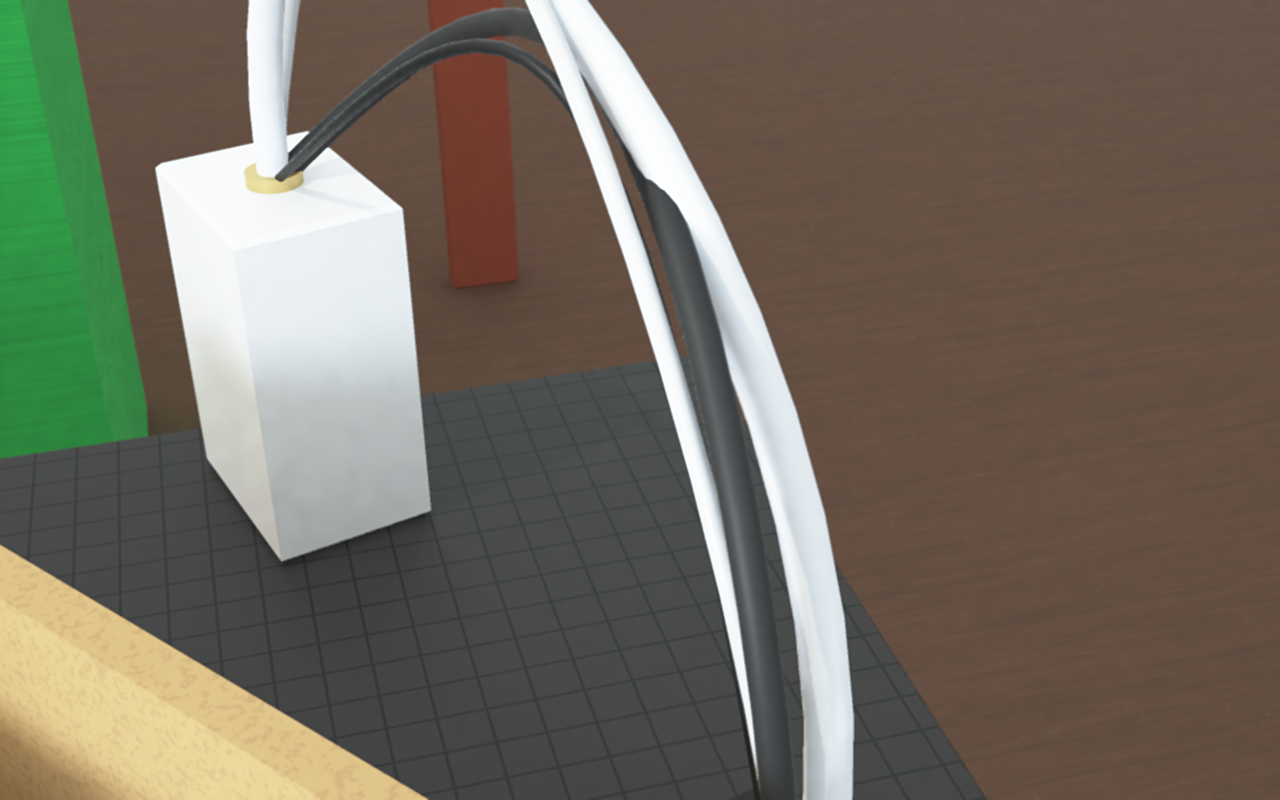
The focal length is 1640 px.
Estimate the camera's range to the spot at [754, 640]. (Unit: inches) Answer in JSON.
=> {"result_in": 13.8}
So how far away from us is the spot at [235, 780] in this picture (inches)? Answer in JSON.
=> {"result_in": 14.1}
Would the spot at [98, 342] be farther from the viewpoint than the spot at [657, 677]? Answer in JSON.
=> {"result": true}
Give me the depth of the spot at [183, 381]. (Unit: inches) Answer in JSON.
=> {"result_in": 92.7}
depth check: the spot at [263, 798] beyond the spot at [1274, 536]? Answer in JSON.
=> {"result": false}
